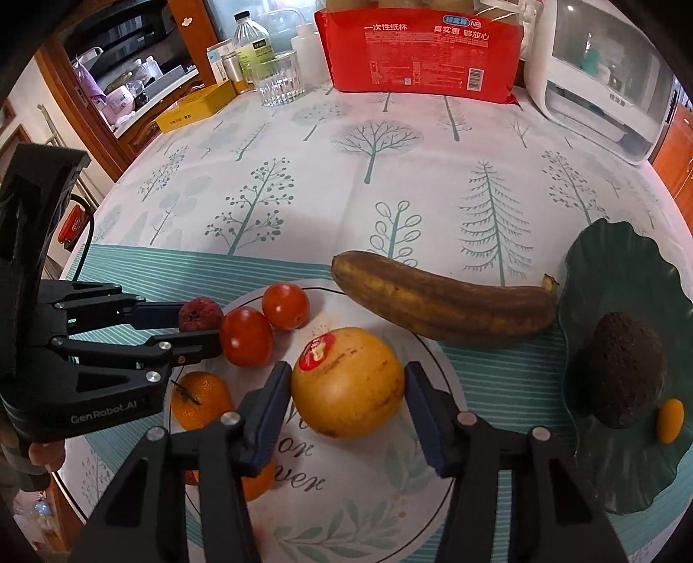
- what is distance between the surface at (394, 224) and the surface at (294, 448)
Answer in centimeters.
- 17cm
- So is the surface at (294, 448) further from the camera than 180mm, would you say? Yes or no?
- no
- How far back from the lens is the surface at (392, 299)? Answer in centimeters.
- 13cm
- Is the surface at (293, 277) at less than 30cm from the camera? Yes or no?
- yes
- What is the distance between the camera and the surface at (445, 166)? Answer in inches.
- 8in
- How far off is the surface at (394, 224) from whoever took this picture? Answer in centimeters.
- 19cm
